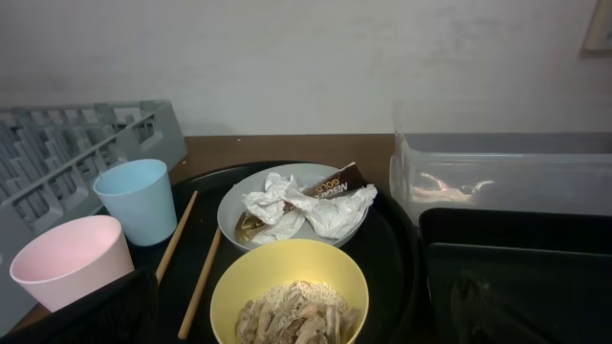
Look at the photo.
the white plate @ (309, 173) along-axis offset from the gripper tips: 351 millimetres
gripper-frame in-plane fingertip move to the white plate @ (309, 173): right 7 millimetres and down 126 millimetres
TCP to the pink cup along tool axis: 167 millimetres
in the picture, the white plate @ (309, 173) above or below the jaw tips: above
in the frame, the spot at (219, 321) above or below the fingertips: below
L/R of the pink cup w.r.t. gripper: left
